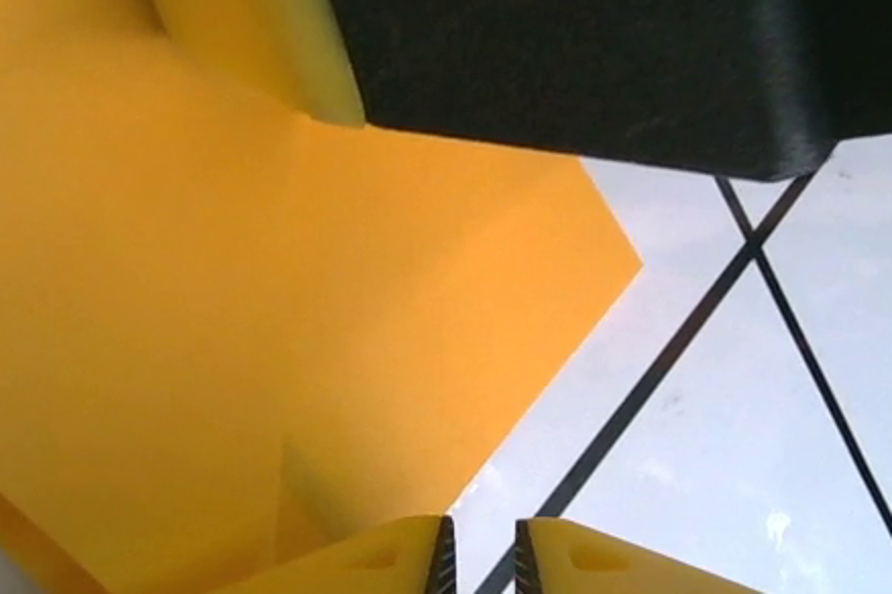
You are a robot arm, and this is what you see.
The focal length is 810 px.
distance from fingertips to the sheet at (92, 275): 5 cm.
